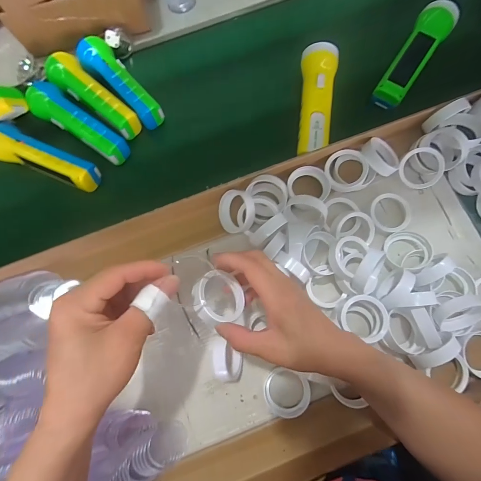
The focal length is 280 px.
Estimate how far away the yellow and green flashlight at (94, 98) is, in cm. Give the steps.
Edges: (49, 56), (135, 137)
True size ≈ 17.7 cm
Size in pixels = √((135 − 49)² + (137 − 56)²) = 118 px
Depth = focal length × true size ÷ size in pixels = 280 × 17.7 ÷ 118 = 42.0 cm
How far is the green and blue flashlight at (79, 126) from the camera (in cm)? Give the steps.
Edges: (28, 87), (124, 162)
True size ≈ 17.8 cm
Size in pixels = √((124 − 28)² + (162 − 87)²) = 122 px
Depth = focal length × true size ÷ size in pixels = 280 × 17.8 ÷ 122 = 40.9 cm
